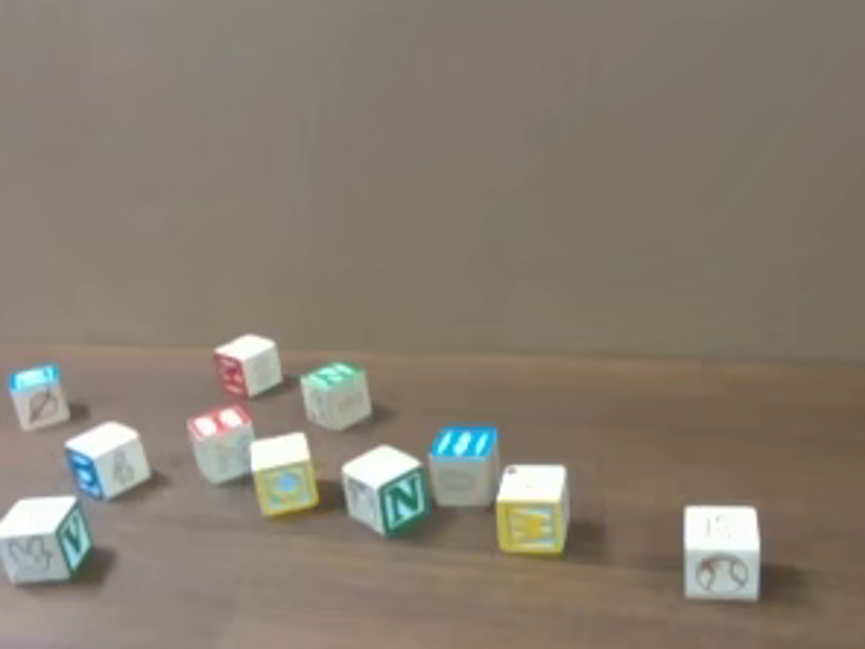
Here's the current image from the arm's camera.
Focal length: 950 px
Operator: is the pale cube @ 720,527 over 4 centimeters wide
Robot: No.
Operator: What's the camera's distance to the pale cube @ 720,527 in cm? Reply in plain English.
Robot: Roughly 39.8 centimeters from the viewpoint.
